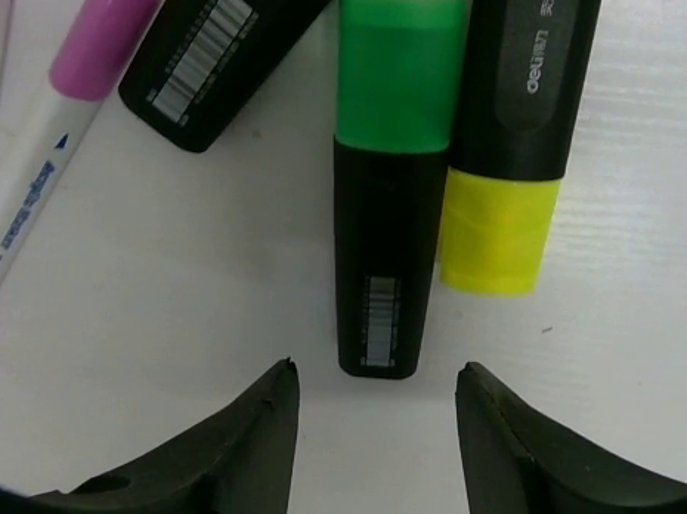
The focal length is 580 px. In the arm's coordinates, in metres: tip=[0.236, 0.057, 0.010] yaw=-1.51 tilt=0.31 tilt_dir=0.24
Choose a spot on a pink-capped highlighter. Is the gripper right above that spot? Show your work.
Pink-capped highlighter: at (115, 15)
Spot straight below the gripper: (380, 336)
Offset right in the image ≈ -0.056 m
Offset up in the image ≈ 0.082 m
Image right, in the arm's axes = (cos(yaw), sin(yaw)) = (cos(-1.51), sin(-1.51)) = (0.061, -0.998)
Image up, in the arm's axes = (-sin(yaw), cos(yaw)) = (0.998, 0.061)
Move = offset right × image right + offset up × image up = -0.056 × (0.061, -0.998) + 0.082 × (0.998, 0.061) = (0.078, 0.061) m
Target = tip + move = (0.236, 0.057) + (0.078, 0.061) = (0.314, 0.118) m
Distance to move = √(0.078² + 0.061²) = 0.099 m
Lined up (within 0.02 m)? 0.099 ≥ 0.02, so no
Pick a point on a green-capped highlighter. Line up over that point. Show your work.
Green-capped highlighter: at (401, 34)
Spot straight below the gripper: (380, 336)
Offset right in the image ≈ 0.005 m
Offset up in the image ≈ 0.079 m
Image right, in the arm's axes = (cos(yaw), sin(yaw)) = (cos(-1.51), sin(-1.51)) = (0.061, -0.998)
Image up, in the arm's axes = (-sin(yaw), cos(yaw)) = (0.998, 0.061)
Move = offset right × image right + offset up × image up = 0.005 × (0.061, -0.998) + 0.079 × (0.998, 0.061) = (0.079, 0.000) m
Target = tip + move = (0.236, 0.057) + (0.079, 0.000) = (0.315, 0.057) m
Distance to move = √(0.079² + 0.000²) = 0.079 m
Lined up before moving (within 0.02 m)? 0.079 ≥ 0.02, so no
